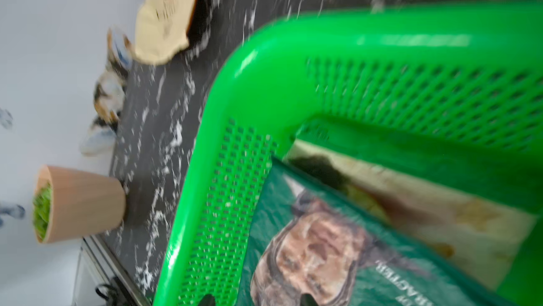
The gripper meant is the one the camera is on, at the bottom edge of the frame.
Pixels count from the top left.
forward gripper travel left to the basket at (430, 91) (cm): 6.5
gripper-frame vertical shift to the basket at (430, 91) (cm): 7.9 up
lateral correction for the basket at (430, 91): right
